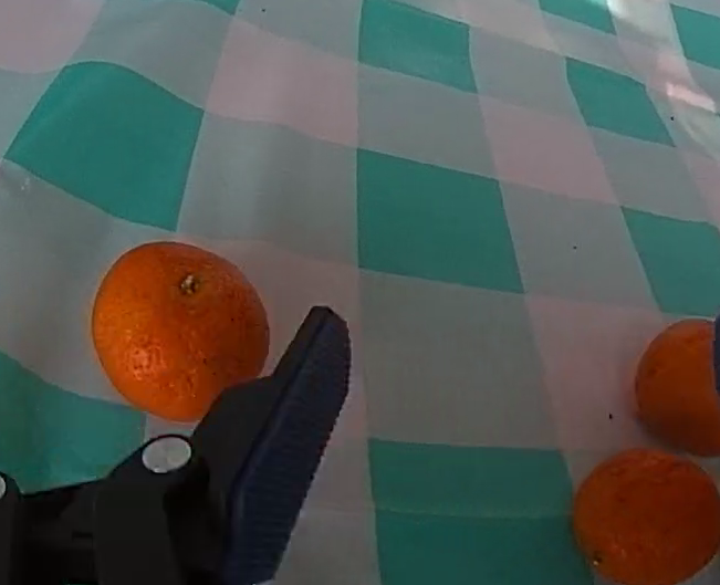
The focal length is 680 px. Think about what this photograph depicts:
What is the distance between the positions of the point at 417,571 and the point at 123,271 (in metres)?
0.095

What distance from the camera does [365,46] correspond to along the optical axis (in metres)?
0.287

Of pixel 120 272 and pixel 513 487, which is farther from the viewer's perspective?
pixel 513 487

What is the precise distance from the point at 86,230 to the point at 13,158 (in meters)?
0.031

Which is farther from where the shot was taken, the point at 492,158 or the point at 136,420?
the point at 492,158

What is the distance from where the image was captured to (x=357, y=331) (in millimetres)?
196

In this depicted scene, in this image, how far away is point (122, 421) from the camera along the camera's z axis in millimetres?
156

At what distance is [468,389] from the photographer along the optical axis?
0.635 ft

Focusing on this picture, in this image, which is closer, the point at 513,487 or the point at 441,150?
the point at 513,487

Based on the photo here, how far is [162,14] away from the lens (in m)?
0.250

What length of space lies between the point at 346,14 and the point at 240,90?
3.40 inches

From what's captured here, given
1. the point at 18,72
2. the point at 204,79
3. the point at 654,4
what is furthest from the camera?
the point at 654,4

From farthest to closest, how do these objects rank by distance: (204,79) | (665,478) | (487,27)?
(487,27), (204,79), (665,478)

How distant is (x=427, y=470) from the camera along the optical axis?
17.4 cm

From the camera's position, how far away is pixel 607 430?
0.642 feet

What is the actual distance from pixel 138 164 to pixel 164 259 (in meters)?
0.066

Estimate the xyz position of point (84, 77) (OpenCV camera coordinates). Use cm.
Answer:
(-9.8, -6.6, 21.3)

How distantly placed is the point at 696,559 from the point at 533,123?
0.678 feet

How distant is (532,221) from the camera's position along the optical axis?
24.9 centimetres

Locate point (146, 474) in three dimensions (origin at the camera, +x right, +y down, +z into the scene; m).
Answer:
(-0.029, 0.025, 0.087)

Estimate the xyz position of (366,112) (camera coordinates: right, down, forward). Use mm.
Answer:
(2, -69, 259)

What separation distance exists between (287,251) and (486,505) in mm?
92

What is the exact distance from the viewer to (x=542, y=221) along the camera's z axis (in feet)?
0.821
